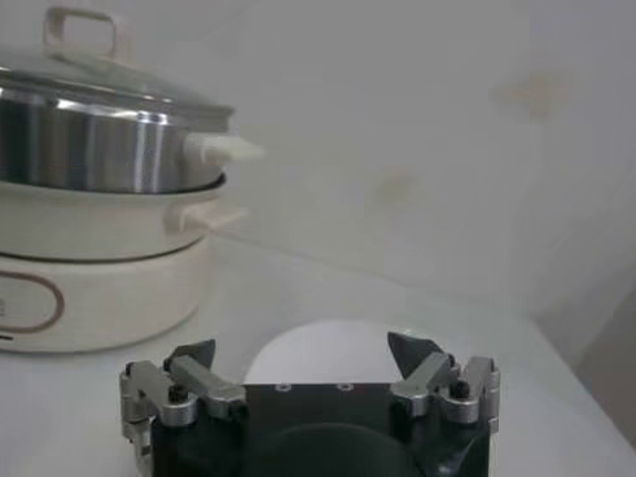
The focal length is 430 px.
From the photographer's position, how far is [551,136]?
0.629m

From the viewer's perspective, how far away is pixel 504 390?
0.453 metres

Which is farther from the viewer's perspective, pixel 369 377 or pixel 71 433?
pixel 369 377

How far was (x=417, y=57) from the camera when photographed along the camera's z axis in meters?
0.620

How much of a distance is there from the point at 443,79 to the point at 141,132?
463 millimetres

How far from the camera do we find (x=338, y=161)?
670 millimetres

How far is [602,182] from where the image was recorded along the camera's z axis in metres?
0.638

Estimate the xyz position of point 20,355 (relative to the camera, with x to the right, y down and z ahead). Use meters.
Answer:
(-0.252, 0.099, 0.337)

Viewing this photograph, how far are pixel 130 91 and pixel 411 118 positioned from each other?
17.35 inches

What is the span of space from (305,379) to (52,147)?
277 millimetres

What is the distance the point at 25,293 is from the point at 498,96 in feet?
2.034

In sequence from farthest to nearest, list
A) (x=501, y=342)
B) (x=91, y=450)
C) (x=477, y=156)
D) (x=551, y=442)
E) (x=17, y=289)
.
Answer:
1. (x=477, y=156)
2. (x=501, y=342)
3. (x=551, y=442)
4. (x=17, y=289)
5. (x=91, y=450)

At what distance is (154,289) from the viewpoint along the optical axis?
1.225 feet

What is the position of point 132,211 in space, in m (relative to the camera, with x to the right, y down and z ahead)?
(-0.147, -0.021, 0.327)

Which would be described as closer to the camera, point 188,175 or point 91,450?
point 91,450

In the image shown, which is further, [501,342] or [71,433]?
[501,342]

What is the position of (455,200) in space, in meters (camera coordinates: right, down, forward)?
(0.207, -0.058, 0.667)

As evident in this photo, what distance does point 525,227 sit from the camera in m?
0.667

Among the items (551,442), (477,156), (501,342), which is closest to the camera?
(551,442)

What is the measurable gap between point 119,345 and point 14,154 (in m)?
0.183

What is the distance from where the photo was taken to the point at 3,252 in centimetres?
29.9

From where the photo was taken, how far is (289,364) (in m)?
0.391

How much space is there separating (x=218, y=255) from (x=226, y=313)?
0.559ft
